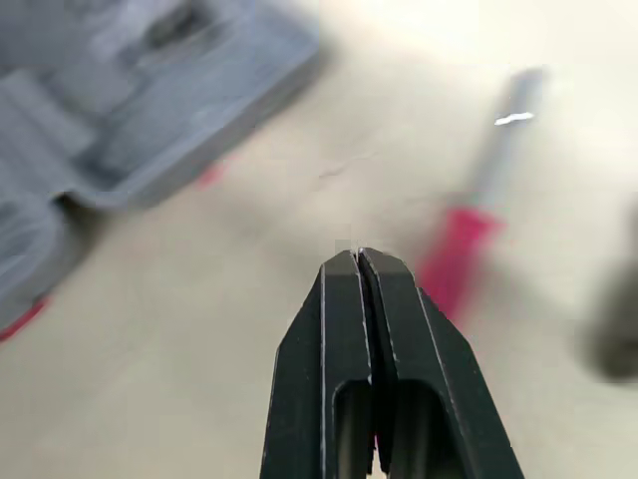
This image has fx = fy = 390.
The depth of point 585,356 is 14 centimetres.
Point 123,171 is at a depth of 15 centimetres.
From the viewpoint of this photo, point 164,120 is 16 centimetres away.
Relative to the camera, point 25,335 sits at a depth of 14 centimetres.
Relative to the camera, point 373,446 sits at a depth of 6 centimetres.
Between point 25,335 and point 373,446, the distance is 14 centimetres.
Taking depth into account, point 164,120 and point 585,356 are 18 centimetres apart.
